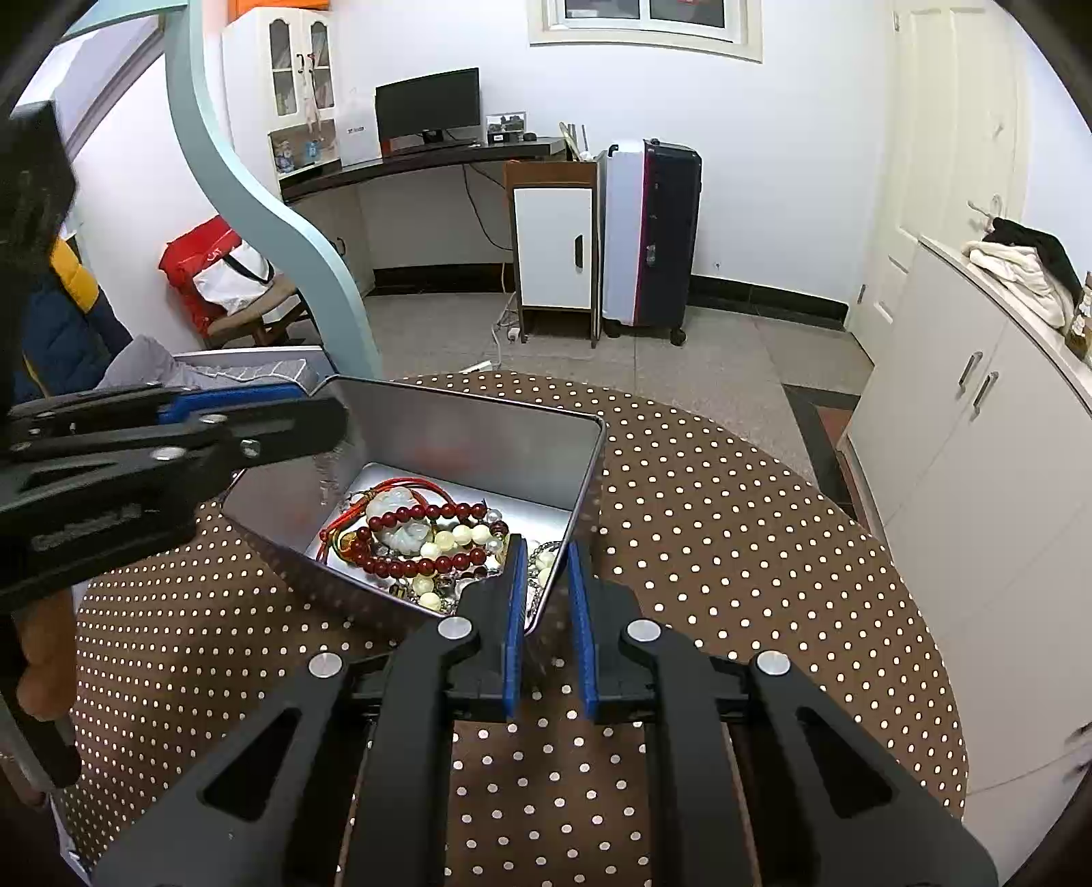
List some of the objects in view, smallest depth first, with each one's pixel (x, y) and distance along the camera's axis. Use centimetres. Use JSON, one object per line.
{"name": "black suitcase", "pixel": [667, 184], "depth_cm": 116.4}
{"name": "white wooden cabinet", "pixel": [553, 226], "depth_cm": 127.7}
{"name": "black desk", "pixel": [337, 176], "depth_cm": 133.6}
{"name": "black computer monitor", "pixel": [427, 106], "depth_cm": 136.9}

